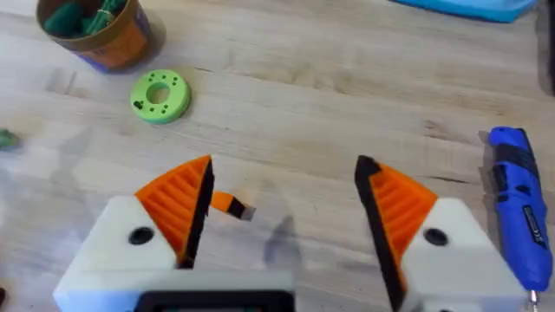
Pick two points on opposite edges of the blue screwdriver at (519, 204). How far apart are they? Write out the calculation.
True size ≈ 20.0 cm
Endpoints: (509, 127), (531, 291)
Size in pixels = √((531 − 509)² + (291 − 127)²) = 165 px
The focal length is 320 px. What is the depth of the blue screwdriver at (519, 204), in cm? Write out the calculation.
Depth = focal length × true size ÷ size in pixels = 320 × 20.0 ÷ 165 = 38.8 cm
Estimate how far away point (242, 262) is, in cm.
41.9
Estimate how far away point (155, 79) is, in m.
0.49
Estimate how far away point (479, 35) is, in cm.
50.7
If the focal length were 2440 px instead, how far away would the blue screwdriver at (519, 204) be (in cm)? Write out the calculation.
Depth = focal length × true size ÷ size in pixels = 2440 × 20.0 ÷ 165 = 295.8 cm
